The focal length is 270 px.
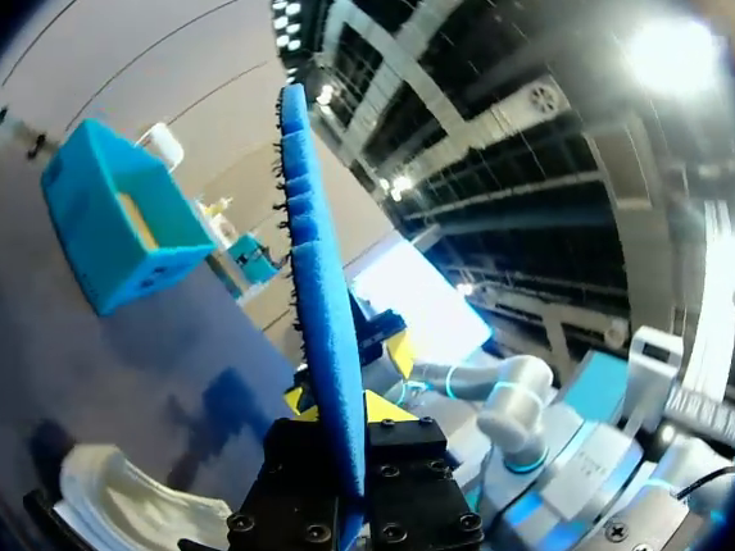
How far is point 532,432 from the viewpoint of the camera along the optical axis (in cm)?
40.5

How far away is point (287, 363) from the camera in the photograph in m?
1.003

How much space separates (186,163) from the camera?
192.1 centimetres

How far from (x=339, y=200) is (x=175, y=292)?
203.2 cm

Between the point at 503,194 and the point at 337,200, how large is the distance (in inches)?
168.28

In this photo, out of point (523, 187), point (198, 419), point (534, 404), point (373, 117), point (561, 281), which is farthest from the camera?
point (373, 117)

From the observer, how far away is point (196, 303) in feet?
2.017

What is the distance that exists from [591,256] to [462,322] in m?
4.121

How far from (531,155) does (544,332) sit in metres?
4.456

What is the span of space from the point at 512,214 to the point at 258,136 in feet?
16.825

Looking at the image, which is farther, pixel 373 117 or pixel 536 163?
pixel 373 117

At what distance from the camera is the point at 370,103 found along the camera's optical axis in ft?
18.002

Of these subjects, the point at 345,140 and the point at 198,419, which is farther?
the point at 345,140

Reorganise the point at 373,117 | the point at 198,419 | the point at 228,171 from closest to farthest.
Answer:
the point at 198,419 → the point at 228,171 → the point at 373,117

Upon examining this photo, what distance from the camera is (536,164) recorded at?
4019 mm

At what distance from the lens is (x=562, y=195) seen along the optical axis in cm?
386.6

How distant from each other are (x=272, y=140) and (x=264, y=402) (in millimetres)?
2579

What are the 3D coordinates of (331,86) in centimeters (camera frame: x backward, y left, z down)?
(-602.4, 92.2, -515.0)

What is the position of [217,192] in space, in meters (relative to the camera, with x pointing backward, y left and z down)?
(-2.257, 1.441, -0.819)

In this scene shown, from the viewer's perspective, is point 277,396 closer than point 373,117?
Yes

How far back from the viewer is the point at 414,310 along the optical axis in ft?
6.613

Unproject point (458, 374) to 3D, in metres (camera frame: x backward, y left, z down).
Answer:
(-0.553, -0.205, 0.219)

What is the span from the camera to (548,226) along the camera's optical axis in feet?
14.823
